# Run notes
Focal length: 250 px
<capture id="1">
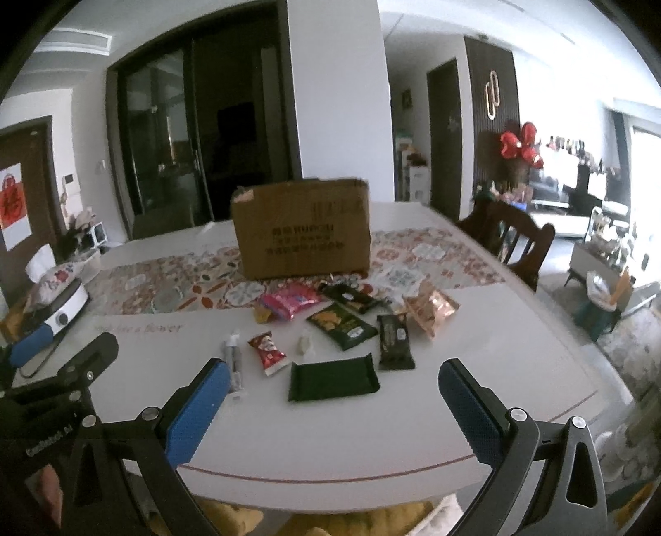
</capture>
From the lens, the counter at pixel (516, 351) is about 25.5 centimetres away.
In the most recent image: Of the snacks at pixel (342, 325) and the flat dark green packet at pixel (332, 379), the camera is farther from the snacks.
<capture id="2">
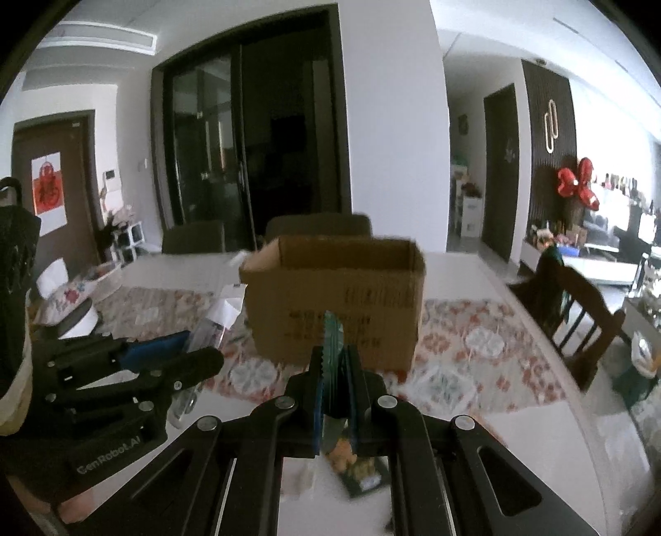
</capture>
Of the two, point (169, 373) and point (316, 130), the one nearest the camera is point (169, 373).
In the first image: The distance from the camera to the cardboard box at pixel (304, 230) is 40.8 centimetres.
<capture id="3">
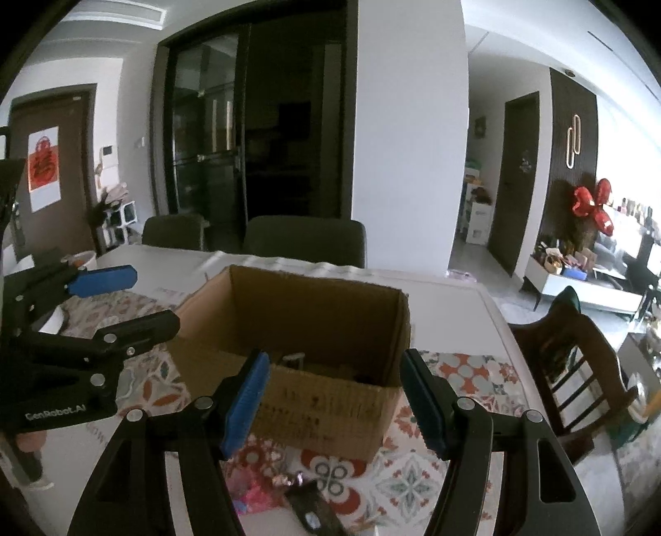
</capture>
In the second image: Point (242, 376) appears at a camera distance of 34.1 centimetres.
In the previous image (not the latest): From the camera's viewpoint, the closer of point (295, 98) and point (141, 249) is point (295, 98).
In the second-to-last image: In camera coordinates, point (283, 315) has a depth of 32.0 centimetres.
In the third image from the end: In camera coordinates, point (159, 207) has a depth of 164.0 centimetres.
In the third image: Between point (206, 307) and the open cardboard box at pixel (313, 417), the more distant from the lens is point (206, 307).
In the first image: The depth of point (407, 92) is 321.8 centimetres.
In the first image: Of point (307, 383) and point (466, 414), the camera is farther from point (307, 383).
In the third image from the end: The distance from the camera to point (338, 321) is 32.5 centimetres.
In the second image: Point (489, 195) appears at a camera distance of 283.7 centimetres.
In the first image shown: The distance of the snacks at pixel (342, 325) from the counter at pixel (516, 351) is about 23.1 centimetres.
